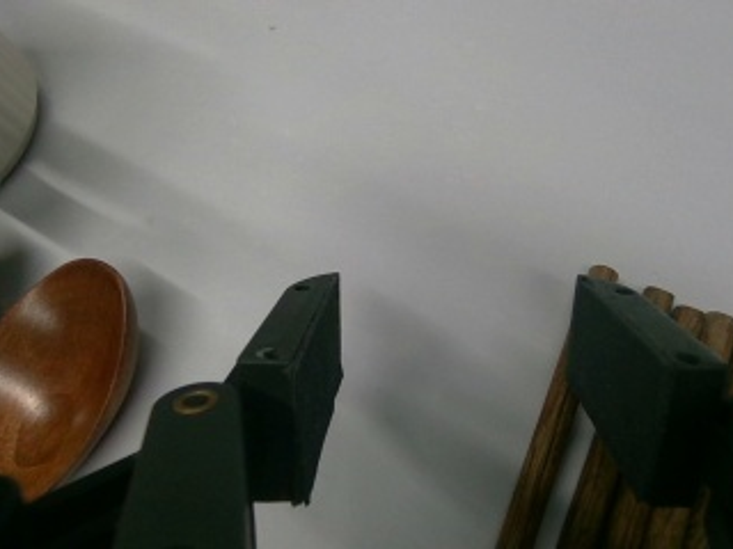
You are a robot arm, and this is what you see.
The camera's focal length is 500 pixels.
How far does pixel (553,376) lie from the point of view of this shot?
a. 11.3cm
b. 5.7cm
Answer:
a. 11.3cm
Let me know the depth of pixel (53,431).
a. 12.4cm
b. 6.6cm
Answer:
a. 12.4cm
Out of pixel (269,454) and pixel (200,367), which one is the farther away?
a. pixel (269,454)
b. pixel (200,367)
Answer:
b. pixel (200,367)
Nearer to camera: pixel (184,83), or pixel (101,243)?
a. pixel (101,243)
b. pixel (184,83)
Answer:
a. pixel (101,243)
From the camera, how far is pixel (282,126)?
a. 9.8cm
b. 6.0cm
c. 25.8cm
d. 15.9cm
Answer:
d. 15.9cm
Roughly how far is pixel (101,243) from pixel (200,367) in the actual scene?
a. 11.8cm
b. 3.5cm
c. 5.2cm
d. 7.8cm
Answer:
c. 5.2cm
